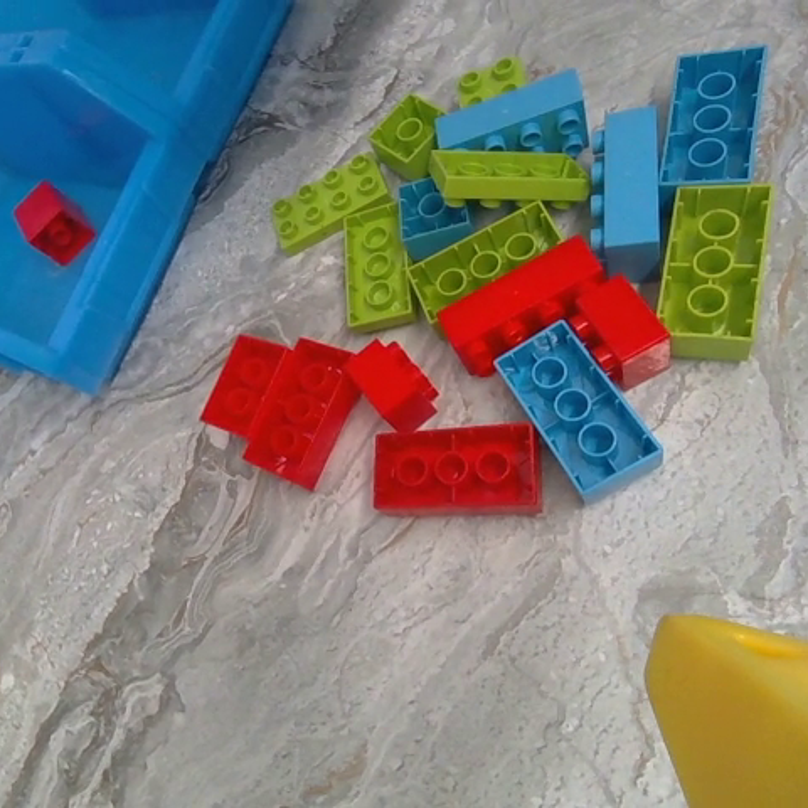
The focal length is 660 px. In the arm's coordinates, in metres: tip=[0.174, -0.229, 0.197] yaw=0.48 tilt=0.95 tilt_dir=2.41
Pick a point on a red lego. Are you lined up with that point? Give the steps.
Red lego: at (465, 470)
Going straight down, the gripper lands at: (541, 679)
Error right in the picture: about -0.015 m
Error up in the picture: about 0.075 m
Picture right, in the arm's axes = (cos(yaw), sin(yaw)) = (cos(0.48), sin(0.48)) = (0.887, 0.462)
Picture up, in the arm's axes = (-sin(yaw), cos(yaw)) = (-0.462, 0.887)
Move = error right * picture right + error up * picture up = -0.015 * (0.887, 0.462) + 0.075 * (-0.462, 0.887) = (-0.048, 0.060) m
Goal = tip + move = (0.174, -0.229) + (-0.048, 0.060) = (0.126, -0.169) m
Distance to move = sqrt((-0.048)^2 + 0.060^2) = 0.077 m
Lined up (within 0.02 m)? 0.077 >= 0.02, so no
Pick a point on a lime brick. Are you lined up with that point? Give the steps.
Lime brick: at (716, 251)
Going straight down, the gripper lands at: (541, 679)
Error right in the picture: about 0.086 m
Error up in the picture: about 0.144 m
Picture right, in the arm's axes = (cos(yaw), sin(yaw)) = (cos(0.48), sin(0.48)) = (0.887, 0.462)
Picture up, in the arm's axes = (-sin(yaw), cos(yaw)) = (-0.462, 0.887)
Move = error right * picture right + error up * picture up = 0.086 * (0.887, 0.462) + 0.144 * (-0.462, 0.887) = (0.010, 0.167) m
Goal = tip + move = (0.174, -0.229) + (0.010, 0.167) = (0.184, -0.062) m
Distance to move = sqrt(0.010^2 + 0.167^2) = 0.167 m
Lined up (within 0.02 m)? 0.167 >= 0.02, so no
